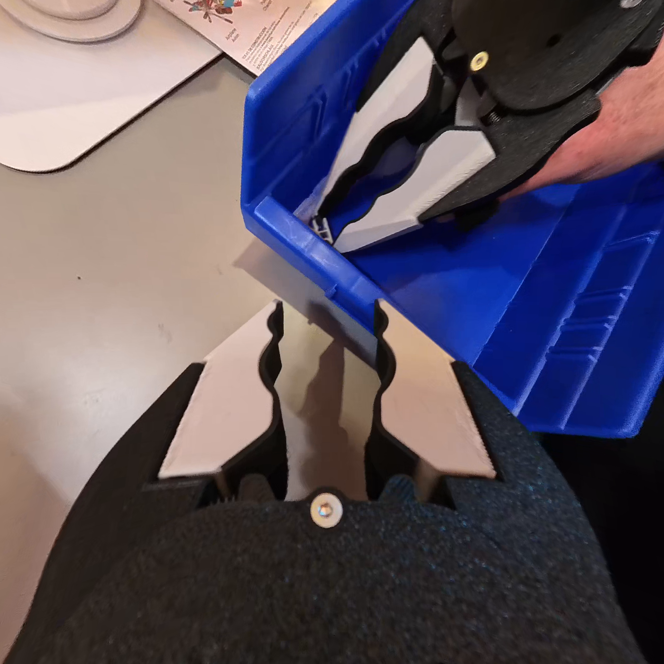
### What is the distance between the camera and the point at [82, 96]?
roughly 18 cm

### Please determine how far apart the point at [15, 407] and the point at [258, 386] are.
roughly 18 cm

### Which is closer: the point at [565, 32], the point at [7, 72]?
the point at [565, 32]

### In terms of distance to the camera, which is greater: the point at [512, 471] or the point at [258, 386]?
the point at [258, 386]

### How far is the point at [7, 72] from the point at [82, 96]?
roughly 4 cm

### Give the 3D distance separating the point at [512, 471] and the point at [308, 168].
roughly 18 cm

